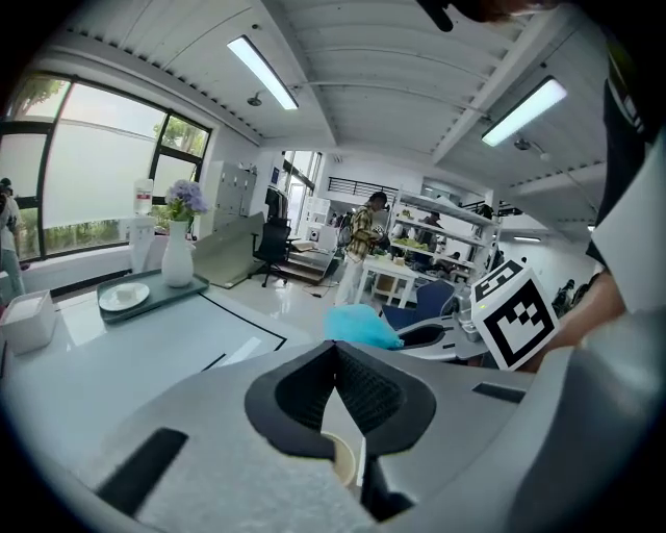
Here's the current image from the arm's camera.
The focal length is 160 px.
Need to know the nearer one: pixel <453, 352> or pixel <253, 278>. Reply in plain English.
Pixel <453, 352> is in front.

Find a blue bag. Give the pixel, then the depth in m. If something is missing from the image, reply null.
<359, 326>, 0.17m

